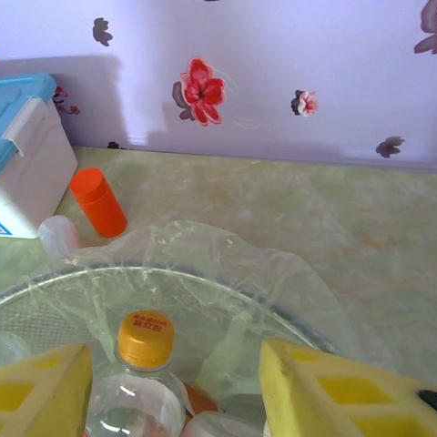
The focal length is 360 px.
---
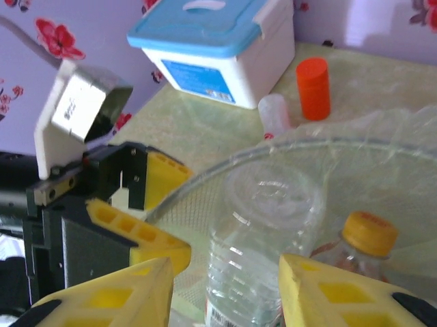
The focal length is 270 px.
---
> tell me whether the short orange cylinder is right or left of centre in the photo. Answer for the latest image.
Right.
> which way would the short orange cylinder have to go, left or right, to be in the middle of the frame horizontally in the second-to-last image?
Right.
